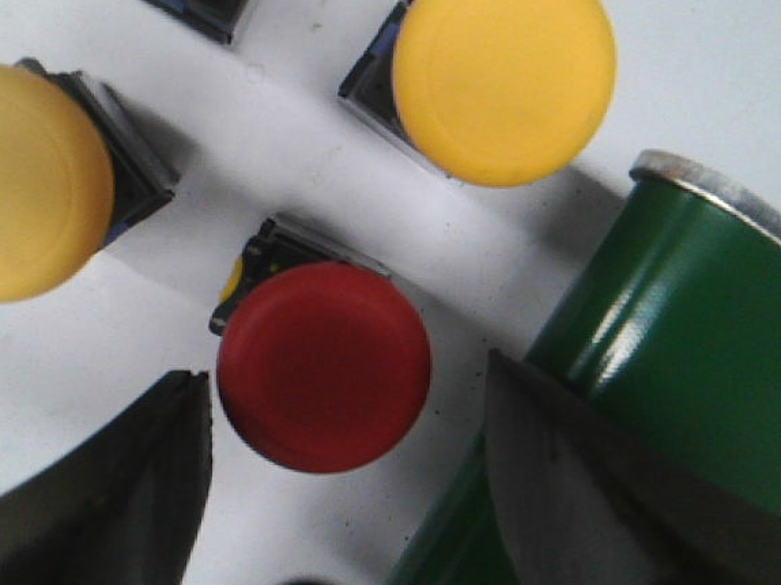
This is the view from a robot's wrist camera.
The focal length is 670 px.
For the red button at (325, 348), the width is 0.038 m.
